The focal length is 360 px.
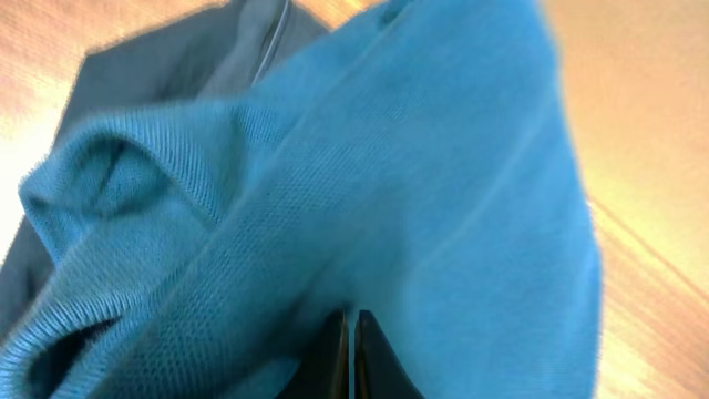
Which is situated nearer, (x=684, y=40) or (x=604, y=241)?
(x=604, y=241)

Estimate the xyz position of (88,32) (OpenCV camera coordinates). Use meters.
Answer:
(-0.168, -0.106, 0.223)

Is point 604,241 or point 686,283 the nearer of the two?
point 604,241

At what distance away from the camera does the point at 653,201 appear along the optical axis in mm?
459

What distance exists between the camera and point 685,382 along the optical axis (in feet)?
1.53

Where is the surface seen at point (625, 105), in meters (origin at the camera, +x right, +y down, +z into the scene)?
(0.349, -0.122, 0.459)

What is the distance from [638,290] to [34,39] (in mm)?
631

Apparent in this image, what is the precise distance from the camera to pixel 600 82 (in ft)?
1.44

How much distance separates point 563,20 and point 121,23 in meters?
0.45

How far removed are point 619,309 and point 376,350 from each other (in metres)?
0.48

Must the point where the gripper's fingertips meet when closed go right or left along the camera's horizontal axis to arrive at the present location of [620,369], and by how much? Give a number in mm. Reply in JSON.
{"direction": "right", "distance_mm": 309}

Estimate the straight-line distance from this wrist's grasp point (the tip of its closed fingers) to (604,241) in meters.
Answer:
0.45

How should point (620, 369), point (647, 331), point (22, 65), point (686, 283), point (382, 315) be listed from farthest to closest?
point (686, 283), point (647, 331), point (620, 369), point (22, 65), point (382, 315)

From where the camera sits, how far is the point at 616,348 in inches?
16.30

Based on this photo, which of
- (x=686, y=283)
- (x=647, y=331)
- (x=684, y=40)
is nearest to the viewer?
(x=647, y=331)

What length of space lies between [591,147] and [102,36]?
476 millimetres

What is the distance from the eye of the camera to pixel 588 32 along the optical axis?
441mm

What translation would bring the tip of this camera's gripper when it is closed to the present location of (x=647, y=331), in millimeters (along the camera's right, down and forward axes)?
(366, 130, 349)

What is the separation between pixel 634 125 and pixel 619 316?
9.58 inches

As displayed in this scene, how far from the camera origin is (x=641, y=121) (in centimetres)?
47.2

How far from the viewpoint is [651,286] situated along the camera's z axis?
0.46 m

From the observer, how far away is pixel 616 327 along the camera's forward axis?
0.42m

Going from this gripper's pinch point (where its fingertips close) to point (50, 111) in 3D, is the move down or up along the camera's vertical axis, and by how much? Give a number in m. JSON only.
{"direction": "up", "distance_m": 0.086}

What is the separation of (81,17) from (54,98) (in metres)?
0.06

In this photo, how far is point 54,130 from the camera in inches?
8.24

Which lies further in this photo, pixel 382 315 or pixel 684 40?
pixel 684 40

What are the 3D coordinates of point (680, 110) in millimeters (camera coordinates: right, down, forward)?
(478, -133, 522)
